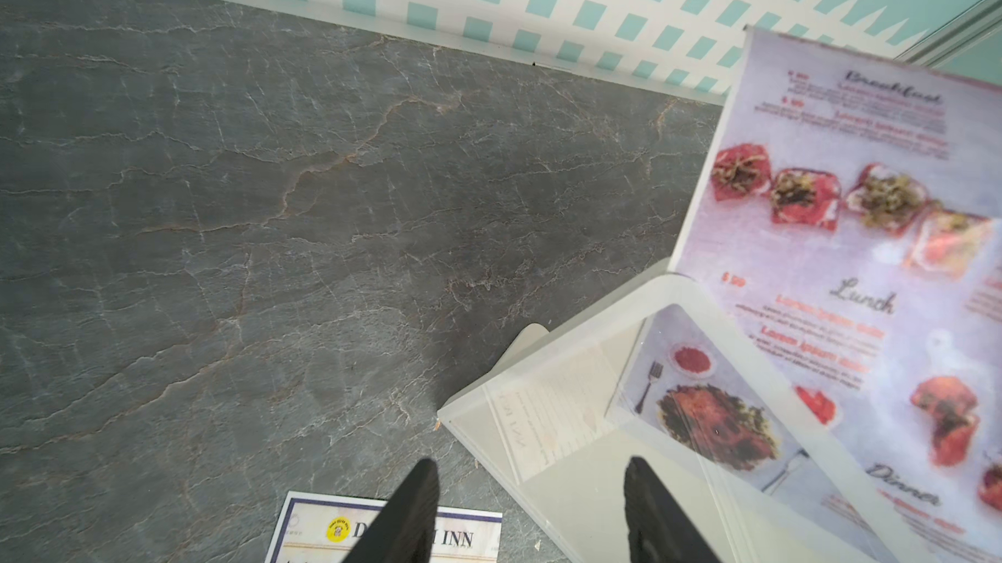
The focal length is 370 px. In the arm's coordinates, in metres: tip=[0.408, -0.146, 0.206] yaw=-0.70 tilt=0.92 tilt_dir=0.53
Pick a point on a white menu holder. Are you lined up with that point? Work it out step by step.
White menu holder: at (573, 462)
Where the gripper would land if lowered straight down: (419, 447)
Error right in the picture ≈ 0.071 m
Error up in the picture ≈ -0.005 m
Picture right, in the arm's axes = (cos(yaw), sin(yaw)) = (cos(-0.70), sin(-0.70)) = (0.765, -0.644)
Picture up, in the arm's axes = (-sin(yaw), cos(yaw)) = (0.644, 0.765)
Move = error right × picture right + error up × picture up = 0.071 × (0.765, -0.644) + (-0.005) × (0.644, 0.765) = (0.051, -0.050) m
New position = tip + move = (0.408, -0.146) + (0.051, -0.050) = (0.459, -0.196) m
Distance to move = √(0.051² + (-0.050)²) = 0.071 m
Lined up (within 0.02 m)? 0.071 ≥ 0.02, so no
